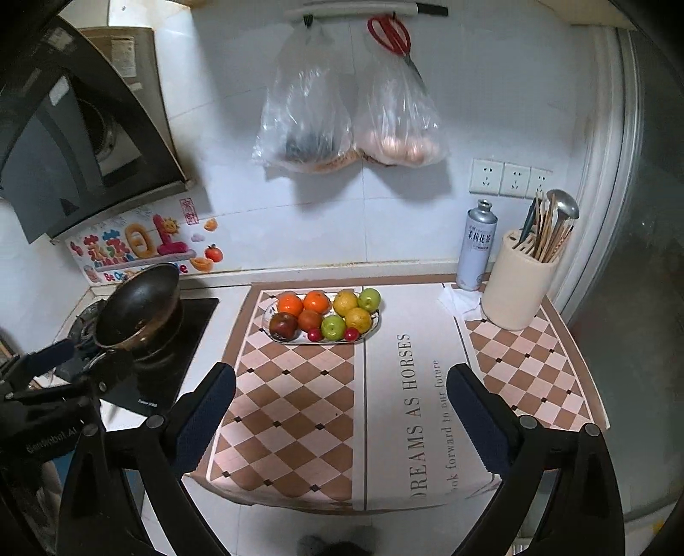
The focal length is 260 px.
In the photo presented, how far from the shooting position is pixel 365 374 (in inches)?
20.56

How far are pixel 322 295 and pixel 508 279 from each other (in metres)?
0.435

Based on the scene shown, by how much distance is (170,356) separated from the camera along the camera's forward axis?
0.576 metres

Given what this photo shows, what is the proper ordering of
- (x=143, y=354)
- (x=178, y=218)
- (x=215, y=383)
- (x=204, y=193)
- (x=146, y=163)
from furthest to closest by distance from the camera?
(x=178, y=218) → (x=204, y=193) → (x=143, y=354) → (x=146, y=163) → (x=215, y=383)

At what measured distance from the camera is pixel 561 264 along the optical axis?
0.576 metres

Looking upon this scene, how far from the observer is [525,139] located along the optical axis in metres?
0.453

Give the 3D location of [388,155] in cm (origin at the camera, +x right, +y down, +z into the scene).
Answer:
(8.9, -24.7, 43.8)

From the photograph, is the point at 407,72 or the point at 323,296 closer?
the point at 407,72

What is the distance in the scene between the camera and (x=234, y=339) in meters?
0.618

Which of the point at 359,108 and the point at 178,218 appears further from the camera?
the point at 178,218

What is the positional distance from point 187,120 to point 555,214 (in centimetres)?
86.0

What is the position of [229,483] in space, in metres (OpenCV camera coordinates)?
(-0.201, 0.349, 0.352)

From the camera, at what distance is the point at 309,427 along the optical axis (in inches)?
17.35

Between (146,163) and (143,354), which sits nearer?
(146,163)

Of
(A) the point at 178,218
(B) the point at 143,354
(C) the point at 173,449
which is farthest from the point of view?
(A) the point at 178,218

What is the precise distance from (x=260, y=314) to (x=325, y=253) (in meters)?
0.240

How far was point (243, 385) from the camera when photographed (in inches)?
20.39

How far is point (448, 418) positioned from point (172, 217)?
33.29 inches

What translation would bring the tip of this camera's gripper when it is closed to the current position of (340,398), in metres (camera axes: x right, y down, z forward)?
(0.000, 0.174, 0.355)

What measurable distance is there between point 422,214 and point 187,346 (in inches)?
27.45

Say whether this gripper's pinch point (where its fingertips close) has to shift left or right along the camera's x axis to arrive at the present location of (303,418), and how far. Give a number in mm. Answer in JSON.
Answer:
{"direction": "left", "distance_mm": 71}

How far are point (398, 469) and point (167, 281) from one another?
723 millimetres

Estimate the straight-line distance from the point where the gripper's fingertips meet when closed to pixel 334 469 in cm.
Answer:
36.5

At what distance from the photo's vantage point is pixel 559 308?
629mm

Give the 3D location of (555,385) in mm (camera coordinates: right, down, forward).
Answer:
(482, 214, 416)

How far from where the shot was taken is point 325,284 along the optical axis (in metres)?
0.745

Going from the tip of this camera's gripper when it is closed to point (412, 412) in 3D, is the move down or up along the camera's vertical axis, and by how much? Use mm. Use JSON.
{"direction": "down", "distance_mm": 191}
